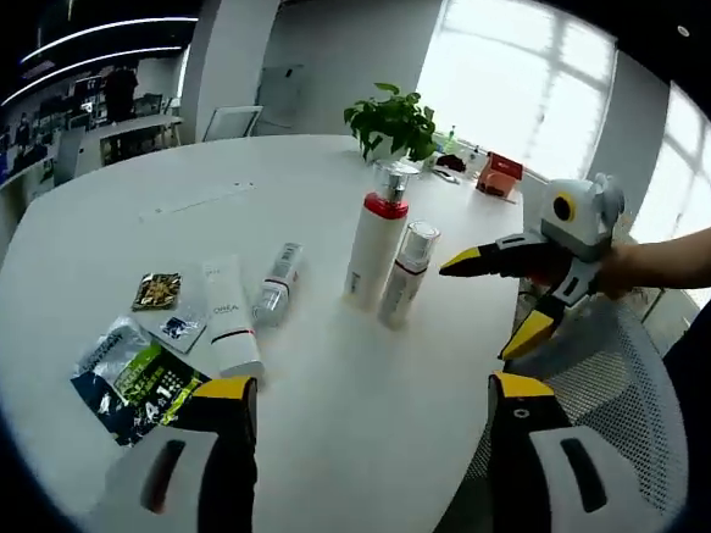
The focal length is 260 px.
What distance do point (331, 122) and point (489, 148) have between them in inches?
69.52

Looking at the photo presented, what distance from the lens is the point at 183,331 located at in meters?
0.219

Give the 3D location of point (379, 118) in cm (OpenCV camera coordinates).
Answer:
(8.3, -55.1, 84.9)

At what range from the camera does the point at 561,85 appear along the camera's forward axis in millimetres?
1267

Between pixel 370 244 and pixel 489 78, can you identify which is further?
pixel 489 78

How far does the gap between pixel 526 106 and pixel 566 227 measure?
2.342m

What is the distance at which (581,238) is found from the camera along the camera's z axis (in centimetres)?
16.3

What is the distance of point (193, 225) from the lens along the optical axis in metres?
0.376

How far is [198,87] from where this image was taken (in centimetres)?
177.3

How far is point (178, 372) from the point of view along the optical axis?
0.596ft

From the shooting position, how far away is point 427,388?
0.759 ft

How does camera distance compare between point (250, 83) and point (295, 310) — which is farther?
point (250, 83)

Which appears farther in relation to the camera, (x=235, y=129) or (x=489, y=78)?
(x=489, y=78)

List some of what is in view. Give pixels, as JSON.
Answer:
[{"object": "white tabletop", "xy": [125, 225]}]

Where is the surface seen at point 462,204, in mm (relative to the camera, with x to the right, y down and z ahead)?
(356, -208, 790)

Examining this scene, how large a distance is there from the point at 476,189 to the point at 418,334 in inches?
40.10

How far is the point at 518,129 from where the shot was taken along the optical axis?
1708mm

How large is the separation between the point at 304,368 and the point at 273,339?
0.045 metres
